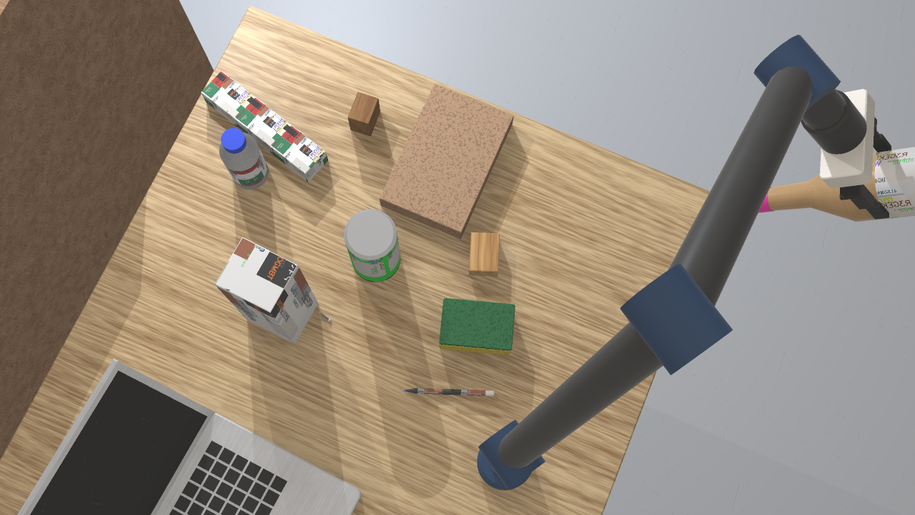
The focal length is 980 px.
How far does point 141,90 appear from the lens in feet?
5.108

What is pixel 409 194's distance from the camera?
1326 millimetres

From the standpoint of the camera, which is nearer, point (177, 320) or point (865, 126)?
point (865, 126)

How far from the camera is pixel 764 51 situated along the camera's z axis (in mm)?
2328

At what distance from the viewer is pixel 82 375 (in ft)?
4.216

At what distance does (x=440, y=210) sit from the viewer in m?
1.320

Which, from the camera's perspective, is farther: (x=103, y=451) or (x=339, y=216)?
(x=339, y=216)

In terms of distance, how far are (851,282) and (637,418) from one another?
111.3 cm

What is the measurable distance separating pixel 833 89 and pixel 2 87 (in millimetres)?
960

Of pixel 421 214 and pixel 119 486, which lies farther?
pixel 421 214

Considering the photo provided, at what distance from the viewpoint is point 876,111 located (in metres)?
2.291

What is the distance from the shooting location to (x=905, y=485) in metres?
2.062

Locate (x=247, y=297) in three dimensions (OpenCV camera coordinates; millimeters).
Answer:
(-239, 45, 1116)

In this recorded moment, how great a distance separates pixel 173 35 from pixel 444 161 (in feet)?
1.816

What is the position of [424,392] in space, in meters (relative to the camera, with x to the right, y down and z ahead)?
(-0.043, 0.176, 1.280)

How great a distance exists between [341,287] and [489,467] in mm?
312

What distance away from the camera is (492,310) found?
1.277 meters
